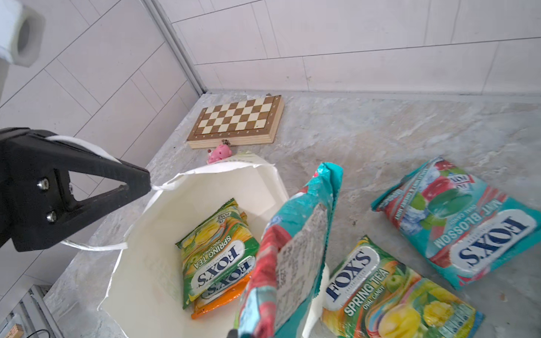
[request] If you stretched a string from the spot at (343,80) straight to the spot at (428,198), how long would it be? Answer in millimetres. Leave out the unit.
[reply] 335
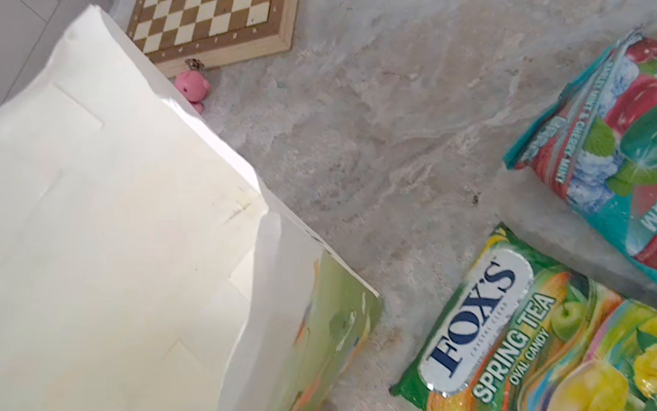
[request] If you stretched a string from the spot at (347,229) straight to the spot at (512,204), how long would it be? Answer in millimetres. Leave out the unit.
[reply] 128
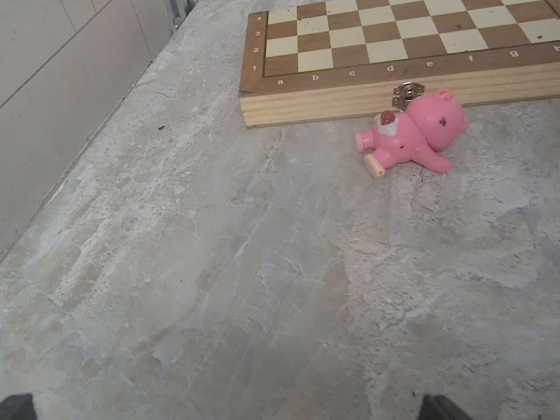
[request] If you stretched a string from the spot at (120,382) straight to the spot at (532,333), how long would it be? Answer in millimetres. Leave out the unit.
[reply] 204
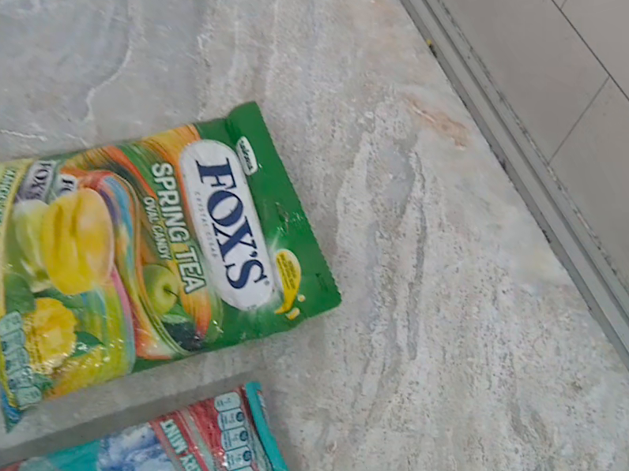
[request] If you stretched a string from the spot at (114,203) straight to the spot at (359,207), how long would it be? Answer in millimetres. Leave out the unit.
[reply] 137
